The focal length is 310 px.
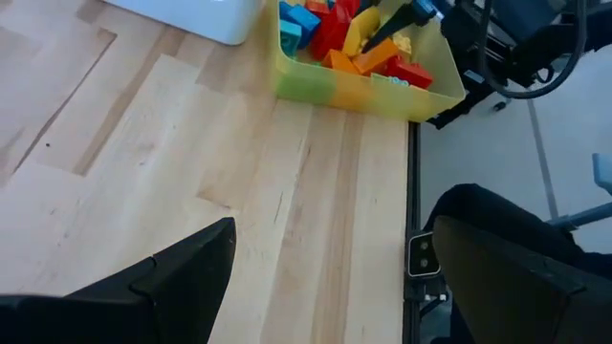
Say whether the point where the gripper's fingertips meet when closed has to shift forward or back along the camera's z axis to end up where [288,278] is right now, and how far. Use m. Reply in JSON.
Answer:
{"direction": "forward", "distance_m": 0.176}

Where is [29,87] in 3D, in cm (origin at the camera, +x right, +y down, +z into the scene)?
(-24.3, -7.6, 26.7)

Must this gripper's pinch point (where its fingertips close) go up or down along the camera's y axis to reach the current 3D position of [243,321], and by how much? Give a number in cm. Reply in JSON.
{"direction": "down", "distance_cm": 10.3}

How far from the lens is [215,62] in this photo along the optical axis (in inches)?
13.87

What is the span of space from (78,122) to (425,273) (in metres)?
0.35

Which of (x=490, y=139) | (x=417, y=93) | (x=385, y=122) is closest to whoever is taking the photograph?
(x=417, y=93)

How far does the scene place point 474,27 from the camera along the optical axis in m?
0.30

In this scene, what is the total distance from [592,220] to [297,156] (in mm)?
993

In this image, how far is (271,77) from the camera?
0.36 meters

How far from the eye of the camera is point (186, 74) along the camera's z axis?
13.06 inches

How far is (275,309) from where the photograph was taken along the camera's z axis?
0.887 feet

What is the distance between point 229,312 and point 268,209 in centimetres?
9.8

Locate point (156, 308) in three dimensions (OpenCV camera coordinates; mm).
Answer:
(-30, 27, 61)

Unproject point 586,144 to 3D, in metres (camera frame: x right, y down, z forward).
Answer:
(2.203, -0.239, 2.427)

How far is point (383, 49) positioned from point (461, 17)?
0.12 meters

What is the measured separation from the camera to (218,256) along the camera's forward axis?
0.09 m

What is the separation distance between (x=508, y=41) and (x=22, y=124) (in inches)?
30.32

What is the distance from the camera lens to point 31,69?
273 millimetres

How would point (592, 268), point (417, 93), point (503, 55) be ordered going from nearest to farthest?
point (417, 93) → point (503, 55) → point (592, 268)

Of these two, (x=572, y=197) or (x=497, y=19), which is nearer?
(x=497, y=19)

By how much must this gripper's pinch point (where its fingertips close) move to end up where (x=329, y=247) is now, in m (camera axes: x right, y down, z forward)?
(0.011, 0.054, 0.204)

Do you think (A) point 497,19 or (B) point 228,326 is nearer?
(B) point 228,326

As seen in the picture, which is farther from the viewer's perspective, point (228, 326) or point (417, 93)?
point (417, 93)

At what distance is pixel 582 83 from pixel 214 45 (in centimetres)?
371.9

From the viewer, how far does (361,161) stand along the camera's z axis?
1.231 feet

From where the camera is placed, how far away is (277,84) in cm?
34.6

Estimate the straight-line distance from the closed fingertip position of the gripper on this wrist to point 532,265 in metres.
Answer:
0.06
